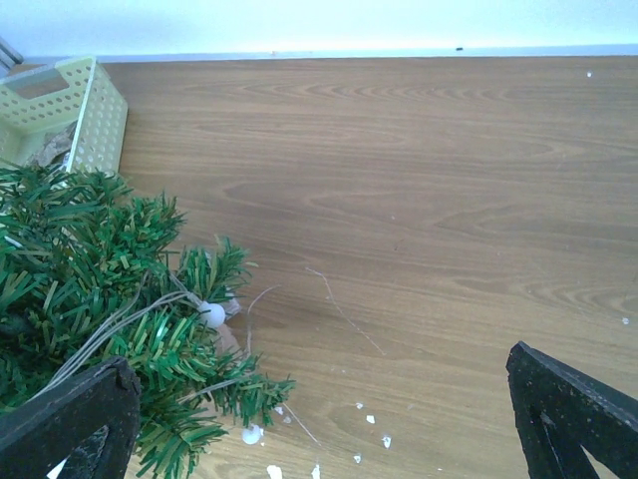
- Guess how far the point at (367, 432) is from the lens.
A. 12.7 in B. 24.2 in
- A
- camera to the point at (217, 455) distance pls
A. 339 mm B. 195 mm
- A
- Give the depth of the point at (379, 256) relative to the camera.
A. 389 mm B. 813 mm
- A
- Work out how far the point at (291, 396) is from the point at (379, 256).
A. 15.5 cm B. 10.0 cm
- A
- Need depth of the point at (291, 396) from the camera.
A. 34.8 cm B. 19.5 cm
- A
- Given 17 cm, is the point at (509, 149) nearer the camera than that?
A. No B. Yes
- A
